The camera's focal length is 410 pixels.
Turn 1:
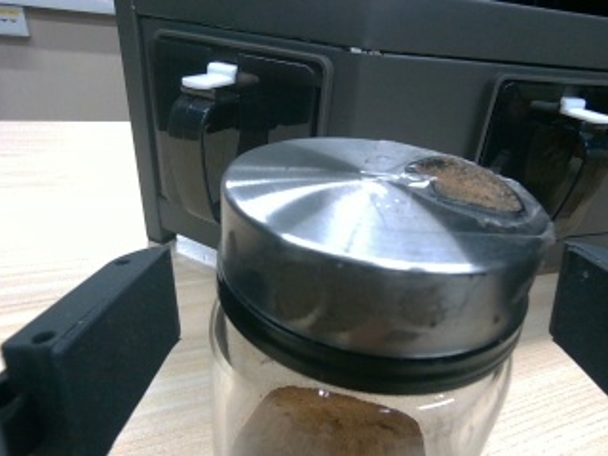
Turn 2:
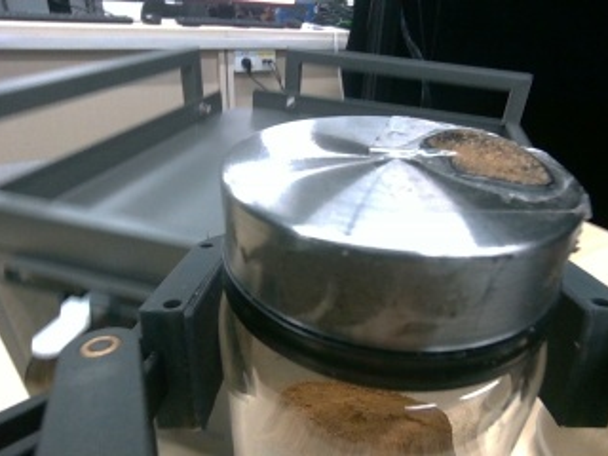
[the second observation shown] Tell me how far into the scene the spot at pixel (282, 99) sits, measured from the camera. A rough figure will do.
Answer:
0.5 metres
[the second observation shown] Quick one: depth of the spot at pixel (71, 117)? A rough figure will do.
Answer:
1.5 metres
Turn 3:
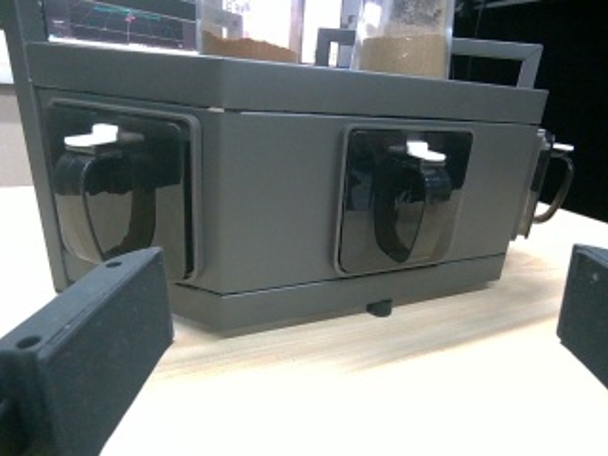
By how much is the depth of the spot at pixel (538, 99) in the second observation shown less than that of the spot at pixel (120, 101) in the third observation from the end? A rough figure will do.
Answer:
0.5 metres
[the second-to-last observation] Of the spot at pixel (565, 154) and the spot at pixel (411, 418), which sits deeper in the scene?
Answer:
the spot at pixel (565, 154)
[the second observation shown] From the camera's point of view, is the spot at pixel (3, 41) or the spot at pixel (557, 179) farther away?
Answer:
the spot at pixel (3, 41)
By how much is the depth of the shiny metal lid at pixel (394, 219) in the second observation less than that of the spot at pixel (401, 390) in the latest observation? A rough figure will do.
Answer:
0.1 metres
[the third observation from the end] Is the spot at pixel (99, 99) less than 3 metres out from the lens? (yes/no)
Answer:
yes
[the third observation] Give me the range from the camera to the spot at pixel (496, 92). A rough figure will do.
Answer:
0.2 metres
